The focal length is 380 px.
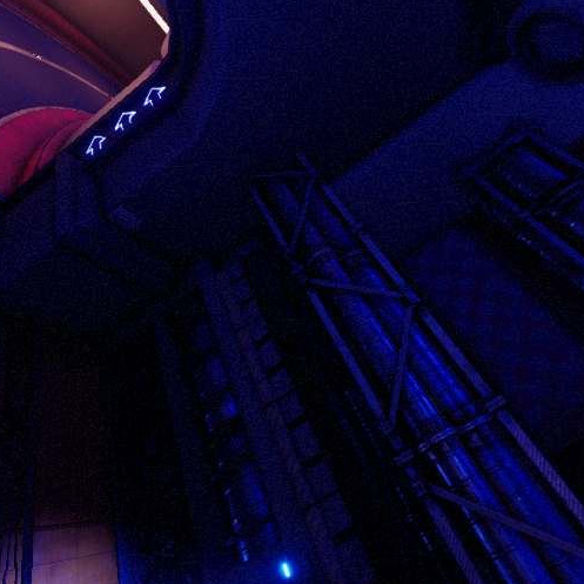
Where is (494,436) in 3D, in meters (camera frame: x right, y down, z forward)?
(3.98, 2.80, 7.75)

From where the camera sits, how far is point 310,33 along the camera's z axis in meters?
9.56

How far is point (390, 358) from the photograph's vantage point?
8.18 m

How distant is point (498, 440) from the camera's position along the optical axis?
7.82 meters

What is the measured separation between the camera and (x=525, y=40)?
9612 millimetres

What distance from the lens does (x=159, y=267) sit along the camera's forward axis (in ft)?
44.0

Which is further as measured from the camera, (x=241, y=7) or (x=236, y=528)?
(x=236, y=528)

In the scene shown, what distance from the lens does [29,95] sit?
2180cm

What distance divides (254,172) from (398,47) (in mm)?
5822

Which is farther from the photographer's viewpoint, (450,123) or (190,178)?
(450,123)

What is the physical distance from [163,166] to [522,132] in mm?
11746

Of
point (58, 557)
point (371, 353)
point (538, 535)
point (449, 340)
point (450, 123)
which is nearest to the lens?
point (538, 535)

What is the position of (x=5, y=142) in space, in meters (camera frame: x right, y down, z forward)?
(-13.50, -7.07, 16.94)

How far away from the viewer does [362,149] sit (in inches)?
525

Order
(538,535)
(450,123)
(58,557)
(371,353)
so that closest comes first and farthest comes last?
(538,535) < (371,353) < (58,557) < (450,123)

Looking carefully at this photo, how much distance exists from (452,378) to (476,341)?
406cm

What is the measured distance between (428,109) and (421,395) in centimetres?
1033

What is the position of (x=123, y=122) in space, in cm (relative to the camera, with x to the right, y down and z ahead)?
(-611, -619, 1309)

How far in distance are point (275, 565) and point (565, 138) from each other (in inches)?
615

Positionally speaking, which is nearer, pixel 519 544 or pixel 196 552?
pixel 519 544

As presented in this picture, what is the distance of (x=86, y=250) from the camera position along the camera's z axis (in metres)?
11.2

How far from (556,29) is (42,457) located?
57.0 ft

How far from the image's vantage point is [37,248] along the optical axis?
11327mm
